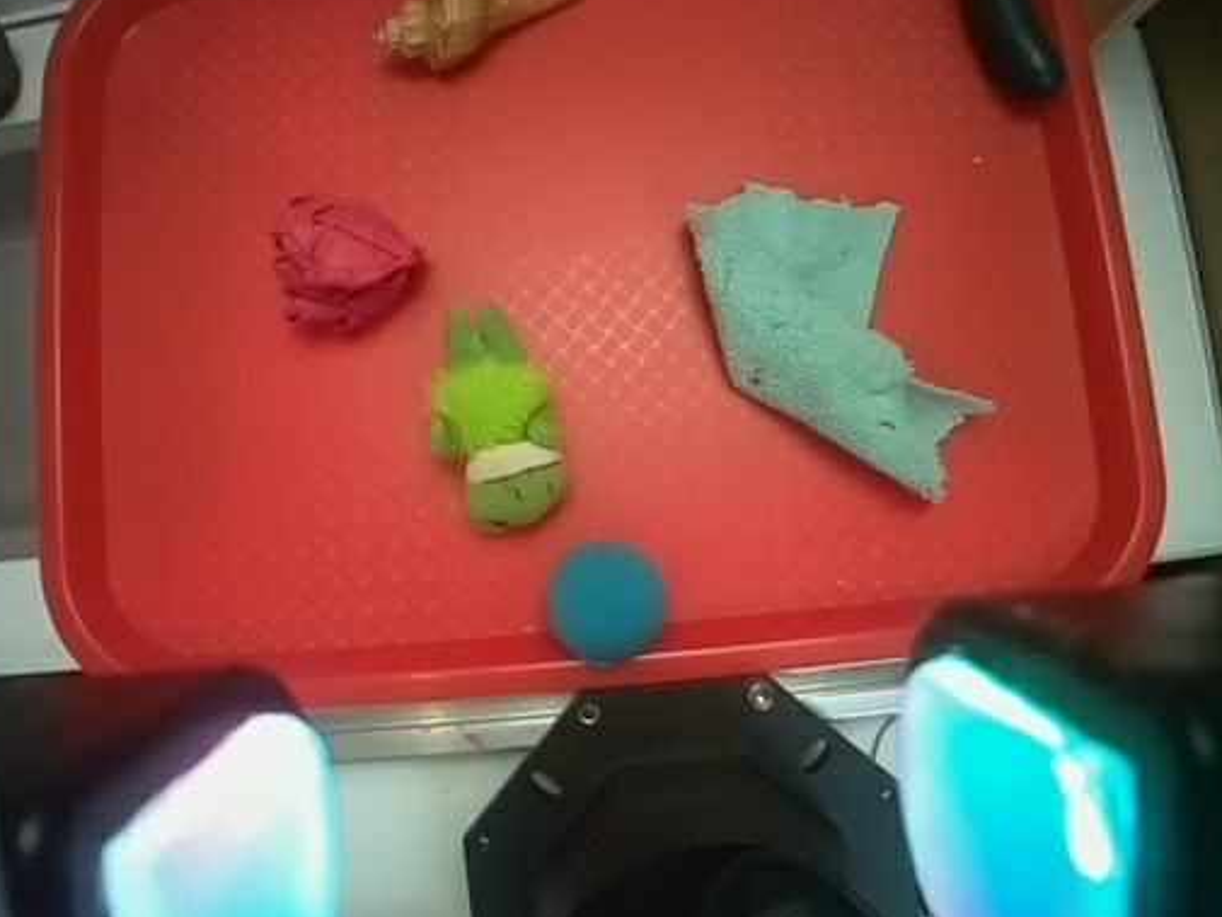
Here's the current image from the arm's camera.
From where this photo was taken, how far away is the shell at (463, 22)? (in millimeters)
302 millimeters.
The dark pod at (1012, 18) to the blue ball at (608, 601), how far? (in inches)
10.5 inches.
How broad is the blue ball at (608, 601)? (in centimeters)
4.1 centimeters.
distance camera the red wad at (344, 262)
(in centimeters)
27.4 centimeters.
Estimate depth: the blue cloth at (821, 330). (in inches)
11.3 inches.
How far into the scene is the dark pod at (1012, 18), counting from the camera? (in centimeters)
29.6 centimeters.
